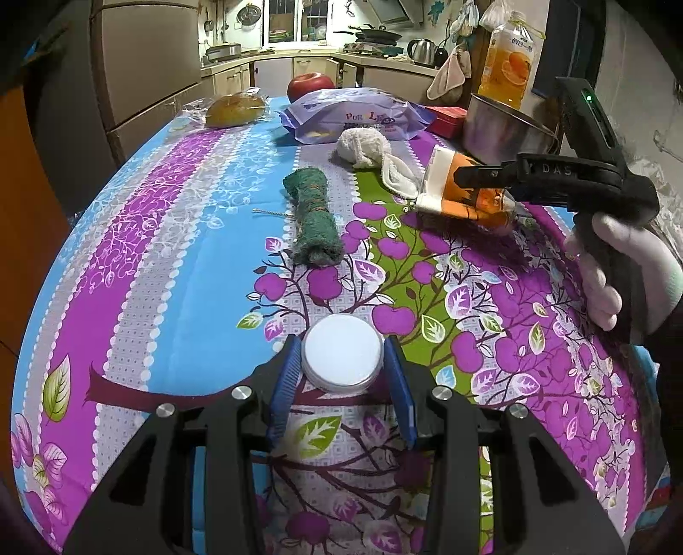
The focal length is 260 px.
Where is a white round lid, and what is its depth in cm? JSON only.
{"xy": [342, 358], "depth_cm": 11.4}
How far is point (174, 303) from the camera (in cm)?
13.3
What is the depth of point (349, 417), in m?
0.107
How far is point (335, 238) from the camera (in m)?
0.154
